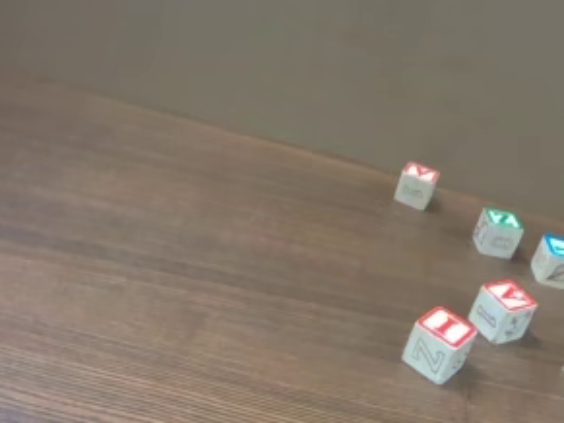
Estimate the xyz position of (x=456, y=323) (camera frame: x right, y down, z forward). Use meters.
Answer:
(0.106, 0.068, 0.370)

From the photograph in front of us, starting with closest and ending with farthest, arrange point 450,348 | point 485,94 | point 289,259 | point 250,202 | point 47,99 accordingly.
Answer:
point 450,348, point 289,259, point 250,202, point 485,94, point 47,99

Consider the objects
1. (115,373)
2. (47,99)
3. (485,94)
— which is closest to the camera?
(115,373)

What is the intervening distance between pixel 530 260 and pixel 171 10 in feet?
1.27

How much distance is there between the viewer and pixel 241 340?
36.7 centimetres

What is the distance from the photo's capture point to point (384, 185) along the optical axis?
59.4cm

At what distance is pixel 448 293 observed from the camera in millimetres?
450

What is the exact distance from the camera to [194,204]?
19.42 inches

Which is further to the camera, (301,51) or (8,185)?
(301,51)

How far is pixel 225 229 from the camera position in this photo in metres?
0.47

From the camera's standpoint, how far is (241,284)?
41.5 cm

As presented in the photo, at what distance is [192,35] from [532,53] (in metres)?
0.31

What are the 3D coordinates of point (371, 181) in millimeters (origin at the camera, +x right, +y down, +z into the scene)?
(86, -28, 597)

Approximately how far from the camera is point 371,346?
38.3 centimetres

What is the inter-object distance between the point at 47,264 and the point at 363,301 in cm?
19.7

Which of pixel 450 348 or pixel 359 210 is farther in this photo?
pixel 359 210

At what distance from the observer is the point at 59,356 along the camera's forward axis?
33.4 centimetres

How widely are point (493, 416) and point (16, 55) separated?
541 millimetres

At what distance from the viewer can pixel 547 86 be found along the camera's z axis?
55.4 cm

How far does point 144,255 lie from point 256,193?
5.27 inches

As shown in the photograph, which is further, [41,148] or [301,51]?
[301,51]

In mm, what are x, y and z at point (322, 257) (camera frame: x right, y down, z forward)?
(31, 34, 462)

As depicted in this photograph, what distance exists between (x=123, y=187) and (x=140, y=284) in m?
0.12
